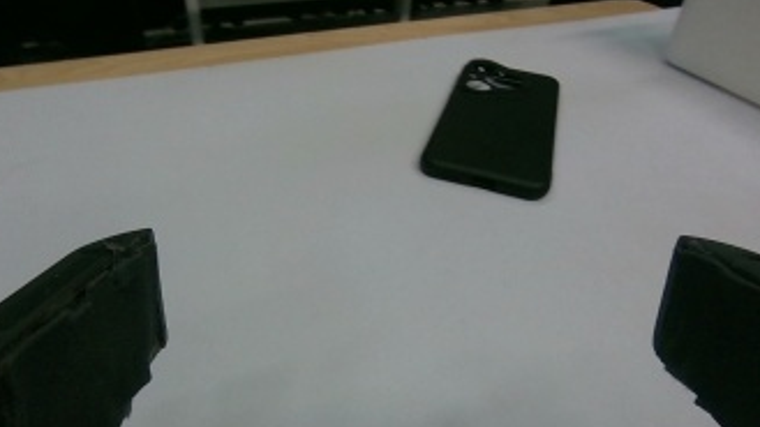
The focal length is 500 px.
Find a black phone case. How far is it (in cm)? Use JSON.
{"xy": [490, 146], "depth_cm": 31.1}
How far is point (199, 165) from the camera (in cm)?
29.7
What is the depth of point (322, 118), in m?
0.345
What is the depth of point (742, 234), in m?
0.276
